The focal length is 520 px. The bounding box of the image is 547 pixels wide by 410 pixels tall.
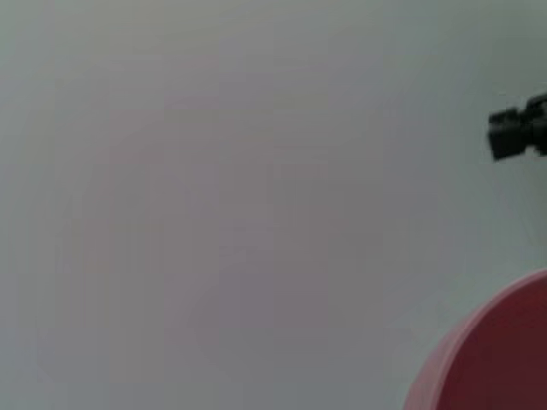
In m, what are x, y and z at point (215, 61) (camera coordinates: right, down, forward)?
(-0.048, -0.134, 0.479)

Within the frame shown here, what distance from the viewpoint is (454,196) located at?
57.2cm

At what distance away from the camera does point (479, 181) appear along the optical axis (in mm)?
601

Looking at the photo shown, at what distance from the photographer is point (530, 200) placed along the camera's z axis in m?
0.64

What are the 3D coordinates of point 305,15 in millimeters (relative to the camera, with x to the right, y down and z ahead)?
(39, -199, 543)

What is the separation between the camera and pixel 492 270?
22.57 inches

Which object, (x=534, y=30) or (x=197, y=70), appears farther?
(x=534, y=30)

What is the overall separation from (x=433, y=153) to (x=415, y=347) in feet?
0.69

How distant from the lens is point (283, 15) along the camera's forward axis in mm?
530

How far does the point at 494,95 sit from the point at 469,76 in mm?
48

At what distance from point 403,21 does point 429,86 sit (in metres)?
0.08

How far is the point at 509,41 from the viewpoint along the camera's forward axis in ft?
2.30

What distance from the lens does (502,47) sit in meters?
0.69

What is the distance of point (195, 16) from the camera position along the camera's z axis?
0.48 m

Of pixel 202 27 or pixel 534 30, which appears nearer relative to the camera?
pixel 202 27

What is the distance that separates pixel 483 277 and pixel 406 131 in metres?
0.18

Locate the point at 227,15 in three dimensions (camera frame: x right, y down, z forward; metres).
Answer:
(-0.038, -0.184, 0.502)

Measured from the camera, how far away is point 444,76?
61.2 cm

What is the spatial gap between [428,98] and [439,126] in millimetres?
34

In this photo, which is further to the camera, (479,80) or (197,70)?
(479,80)

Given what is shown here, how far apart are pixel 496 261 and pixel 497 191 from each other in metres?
0.09
